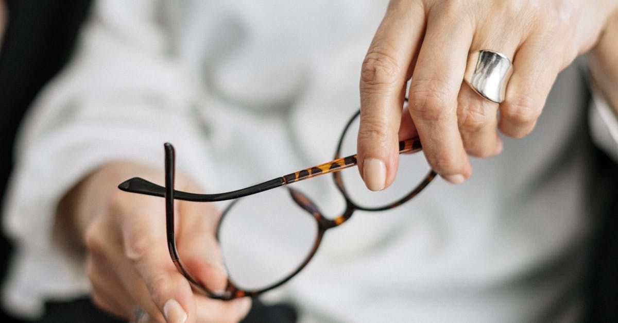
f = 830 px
Q1. Before I go further, how long is the eyeglass nose bridge @ (317,211)? Tell me briefly.
A1. I make the eyeglass nose bridge @ (317,211) about 2.8 centimetres.

Q2. What's the end-to-end length of the eyeglass temple arm @ (256,188)? Tell me briefly.
A2. It's 11.7 centimetres long.

Q3. Looking at this photo, what's the depth of the silver ring @ (488,73)? Tell me briefly.
A3. About 32.8 centimetres.

